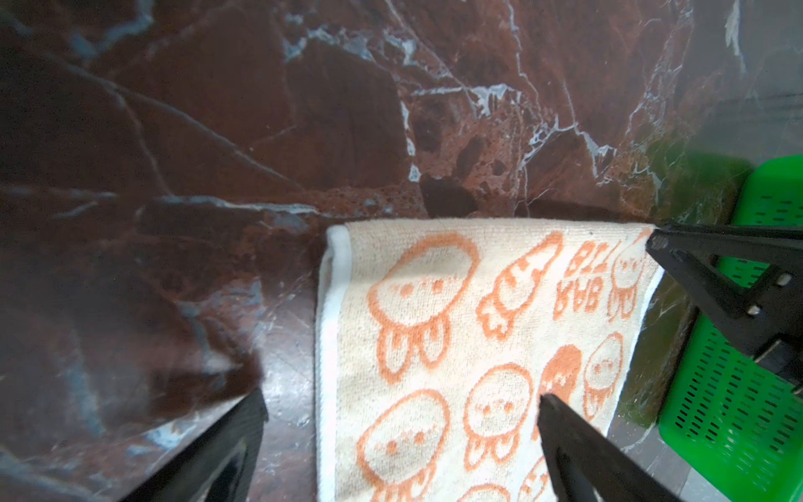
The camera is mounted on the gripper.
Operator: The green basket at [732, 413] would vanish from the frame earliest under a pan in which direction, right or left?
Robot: Left
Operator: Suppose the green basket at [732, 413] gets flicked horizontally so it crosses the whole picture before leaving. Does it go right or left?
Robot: Left
